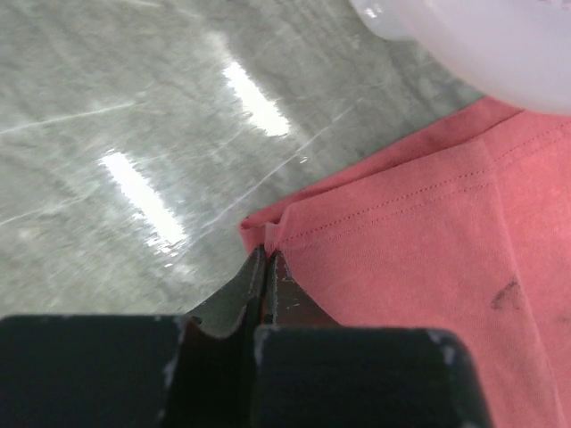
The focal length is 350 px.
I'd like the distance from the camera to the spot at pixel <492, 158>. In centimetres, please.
About 15.6 cm from the camera.

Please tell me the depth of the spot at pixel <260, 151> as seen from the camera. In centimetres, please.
About 15.2 cm.

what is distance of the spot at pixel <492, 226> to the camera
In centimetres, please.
The spot at pixel <492, 226> sits about 15.9 cm away.

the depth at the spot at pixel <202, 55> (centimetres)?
The spot at pixel <202, 55> sits about 14.4 cm away.

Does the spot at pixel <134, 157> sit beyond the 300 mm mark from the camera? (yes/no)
No.

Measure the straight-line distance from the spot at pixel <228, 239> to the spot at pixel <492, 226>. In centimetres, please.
Close to 12.1 cm.

